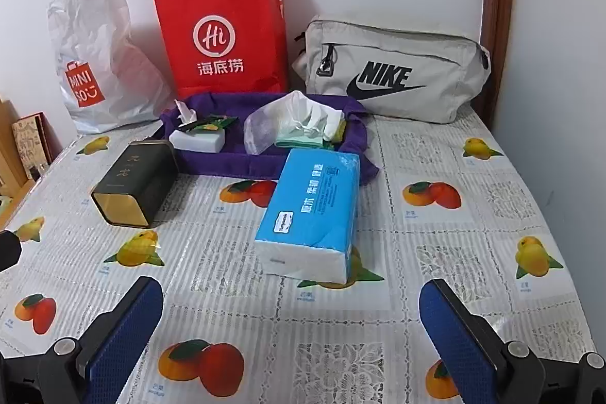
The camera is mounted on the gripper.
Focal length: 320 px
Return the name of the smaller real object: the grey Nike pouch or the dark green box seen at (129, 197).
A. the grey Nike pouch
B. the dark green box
B
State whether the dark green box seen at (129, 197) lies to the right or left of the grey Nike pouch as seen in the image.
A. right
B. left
B
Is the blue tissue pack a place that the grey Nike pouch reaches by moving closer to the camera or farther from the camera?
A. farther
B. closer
B
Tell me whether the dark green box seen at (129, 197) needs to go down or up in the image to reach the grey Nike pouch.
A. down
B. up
B
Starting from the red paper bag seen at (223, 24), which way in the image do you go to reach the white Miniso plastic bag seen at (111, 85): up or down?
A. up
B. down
B
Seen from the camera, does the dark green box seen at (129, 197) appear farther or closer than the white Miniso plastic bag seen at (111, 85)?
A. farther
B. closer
B
